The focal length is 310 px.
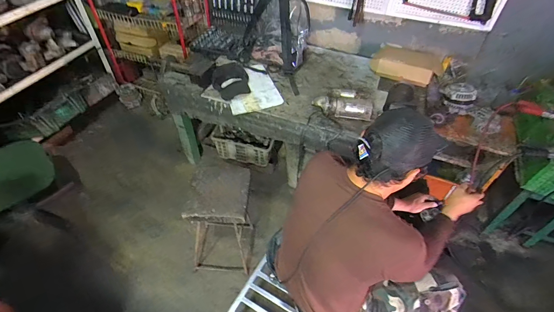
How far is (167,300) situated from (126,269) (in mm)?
281

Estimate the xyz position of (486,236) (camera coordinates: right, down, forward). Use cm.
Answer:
(115.6, 44.2, 171.1)

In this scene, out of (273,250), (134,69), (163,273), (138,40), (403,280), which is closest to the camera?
(403,280)

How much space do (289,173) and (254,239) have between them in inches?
17.04

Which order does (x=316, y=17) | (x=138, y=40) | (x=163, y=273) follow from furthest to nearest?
(x=138, y=40) → (x=316, y=17) → (x=163, y=273)

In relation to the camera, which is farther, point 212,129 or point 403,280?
point 212,129

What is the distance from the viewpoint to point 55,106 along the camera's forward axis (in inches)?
74.06

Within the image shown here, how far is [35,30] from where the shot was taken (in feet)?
6.428

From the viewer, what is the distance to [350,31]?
1853mm

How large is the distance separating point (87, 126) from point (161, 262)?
4.533 feet

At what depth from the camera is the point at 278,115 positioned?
4.909ft

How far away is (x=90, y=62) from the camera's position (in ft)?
7.217

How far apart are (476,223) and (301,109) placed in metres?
1.155

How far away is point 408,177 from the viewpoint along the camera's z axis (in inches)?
30.85

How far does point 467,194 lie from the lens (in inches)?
44.87

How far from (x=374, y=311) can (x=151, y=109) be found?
210.1 cm

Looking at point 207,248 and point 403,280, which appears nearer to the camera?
point 403,280

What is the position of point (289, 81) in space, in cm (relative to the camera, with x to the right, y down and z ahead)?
(7.0, -40.9, 171.1)

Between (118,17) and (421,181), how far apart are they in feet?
7.191

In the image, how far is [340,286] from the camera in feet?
2.984

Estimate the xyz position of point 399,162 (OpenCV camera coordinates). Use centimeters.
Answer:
(30.6, 1.5, 77.4)

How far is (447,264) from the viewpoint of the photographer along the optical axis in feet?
5.075
